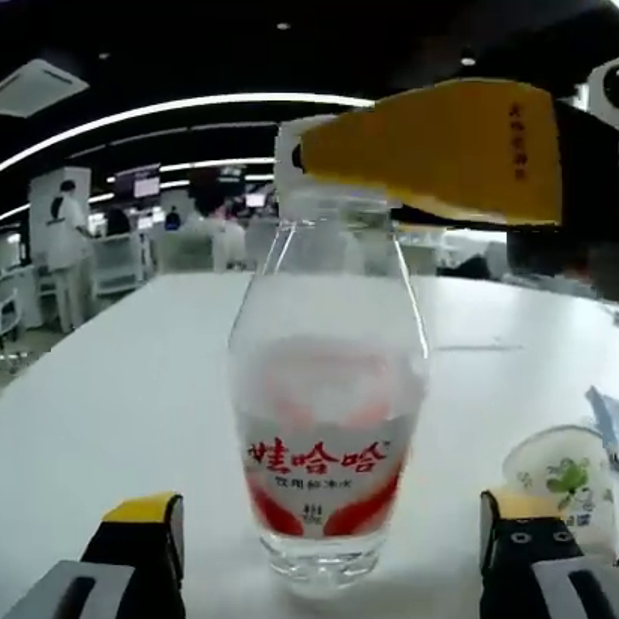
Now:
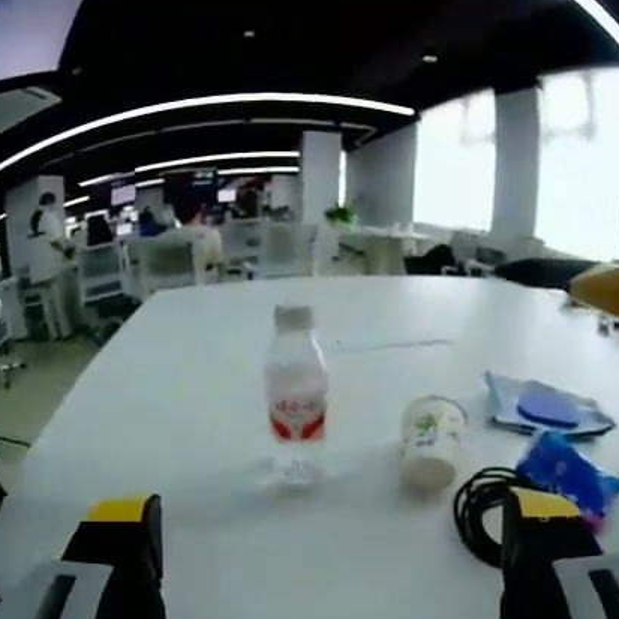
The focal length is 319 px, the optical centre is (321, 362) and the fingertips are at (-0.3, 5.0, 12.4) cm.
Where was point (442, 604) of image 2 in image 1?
out of view
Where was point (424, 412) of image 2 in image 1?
[561, 454]
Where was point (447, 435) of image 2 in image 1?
[604, 495]
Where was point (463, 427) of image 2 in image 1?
[612, 480]
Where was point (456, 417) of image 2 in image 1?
[604, 462]
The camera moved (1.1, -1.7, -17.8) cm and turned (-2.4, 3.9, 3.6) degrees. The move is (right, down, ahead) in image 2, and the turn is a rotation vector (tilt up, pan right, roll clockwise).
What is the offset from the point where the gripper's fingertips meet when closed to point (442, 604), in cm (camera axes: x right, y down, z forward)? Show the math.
Same point in image 1: out of view, so can't triangulate
Estimated depth ~ 18.0 cm
Right of the camera ~ 9.4 cm
Down from the camera ~ 18.8 cm
From the fingertips = (right, down, depth) - fingertips = (9.4, 18.8, 18.0) - (-0.3, 5.0, 12.4) = (9.7, 13.8, 5.6) cm
Would the fingertips close on that exact spot? no
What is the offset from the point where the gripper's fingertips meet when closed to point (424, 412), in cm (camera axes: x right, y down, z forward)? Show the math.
Same point in image 1: (561, 454)
Lens distortion: too large to triangulate
Estimated depth ~ 30.9 cm
Right of the camera ~ 10.5 cm
Down from the camera ~ 5.1 cm
From the fingertips = (right, down, depth) - fingertips = (10.5, 5.1, 30.9) - (-0.3, 5.0, 12.4) = (10.8, 0.1, 18.5) cm
Would the fingertips close on that exact spot? no
